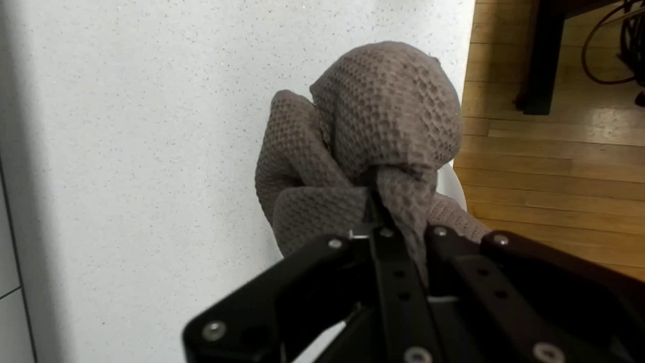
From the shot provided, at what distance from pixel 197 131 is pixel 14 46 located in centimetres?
27.1

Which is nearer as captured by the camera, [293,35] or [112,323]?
[293,35]

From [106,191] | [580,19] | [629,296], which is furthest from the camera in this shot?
[580,19]

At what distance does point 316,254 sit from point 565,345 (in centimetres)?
6.6

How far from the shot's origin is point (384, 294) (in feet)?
0.30

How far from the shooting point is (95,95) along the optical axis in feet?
1.58

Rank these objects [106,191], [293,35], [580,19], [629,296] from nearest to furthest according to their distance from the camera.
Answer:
[629,296] → [293,35] → [106,191] → [580,19]

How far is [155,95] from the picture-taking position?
0.47 meters

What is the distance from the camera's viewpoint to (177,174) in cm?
48.6

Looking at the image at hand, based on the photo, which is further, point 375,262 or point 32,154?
point 32,154

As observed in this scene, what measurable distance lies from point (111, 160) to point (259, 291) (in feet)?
1.60

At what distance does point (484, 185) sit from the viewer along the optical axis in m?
1.23

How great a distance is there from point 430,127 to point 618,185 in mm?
1333

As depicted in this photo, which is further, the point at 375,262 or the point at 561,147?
the point at 561,147

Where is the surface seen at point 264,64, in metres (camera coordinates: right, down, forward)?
(-0.071, -0.138, 0.435)

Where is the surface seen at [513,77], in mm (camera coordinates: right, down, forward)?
(581, -322, 1143)

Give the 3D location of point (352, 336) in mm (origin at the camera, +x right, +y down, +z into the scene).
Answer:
(6, 36, 86)

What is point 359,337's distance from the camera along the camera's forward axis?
8.5 centimetres

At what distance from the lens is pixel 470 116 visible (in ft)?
3.90

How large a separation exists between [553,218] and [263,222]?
3.613 feet

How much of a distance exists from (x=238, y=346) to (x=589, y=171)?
4.508 feet

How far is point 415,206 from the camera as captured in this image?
0.13 meters

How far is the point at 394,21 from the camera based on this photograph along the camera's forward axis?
1.316 feet
